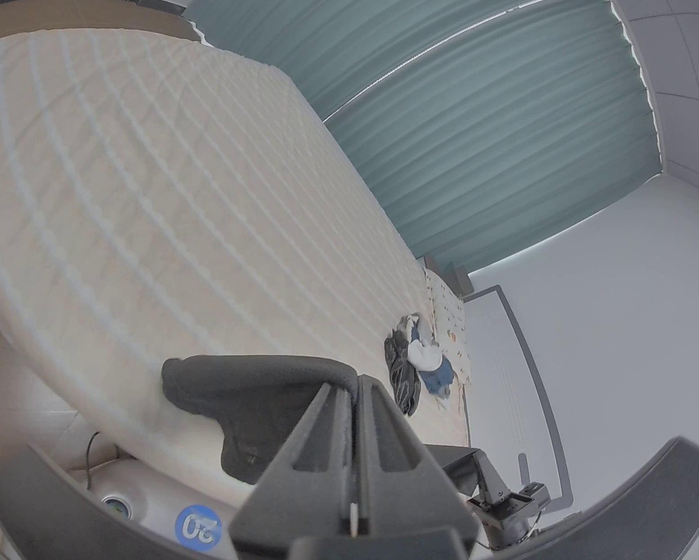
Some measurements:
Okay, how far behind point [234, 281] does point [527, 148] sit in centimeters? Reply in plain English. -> Taking point [234, 281] as the reference, point [527, 148] is farther away by 85.3 centimeters.
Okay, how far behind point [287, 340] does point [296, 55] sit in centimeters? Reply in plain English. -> Taking point [287, 340] as the reference, point [296, 55] is farther away by 72.4 centimeters.
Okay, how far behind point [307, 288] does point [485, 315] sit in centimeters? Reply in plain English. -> Taking point [307, 288] as the reference, point [485, 315] is farther away by 95.3 centimeters.
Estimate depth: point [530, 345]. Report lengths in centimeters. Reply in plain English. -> The camera is separated from point [530, 345] by 113.6 centimeters.
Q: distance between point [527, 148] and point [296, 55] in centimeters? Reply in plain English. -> Measured point to point, point [527, 148] and point [296, 55] are 173.6 centimeters apart.
